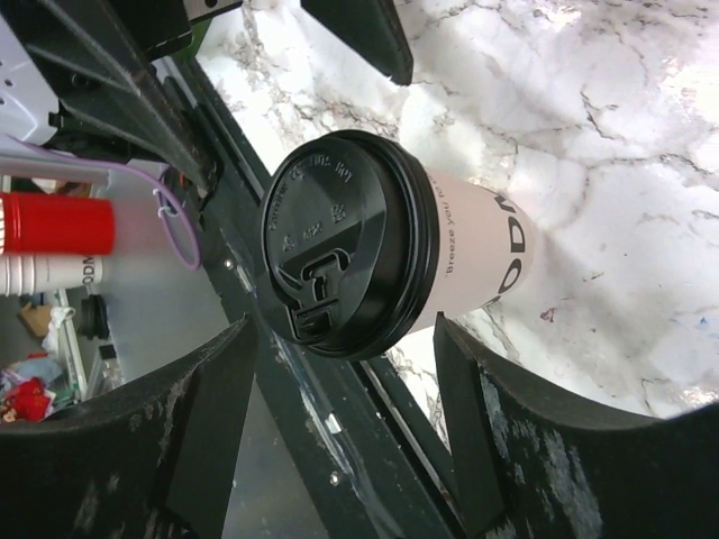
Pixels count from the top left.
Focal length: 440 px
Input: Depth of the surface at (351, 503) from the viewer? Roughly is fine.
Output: That's 34 centimeters.
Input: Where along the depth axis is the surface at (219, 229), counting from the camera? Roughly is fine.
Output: Its depth is about 48 centimeters.
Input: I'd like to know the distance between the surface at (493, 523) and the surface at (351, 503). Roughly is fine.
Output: I get 29 centimeters.
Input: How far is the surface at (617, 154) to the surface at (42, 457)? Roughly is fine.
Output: 23 centimeters
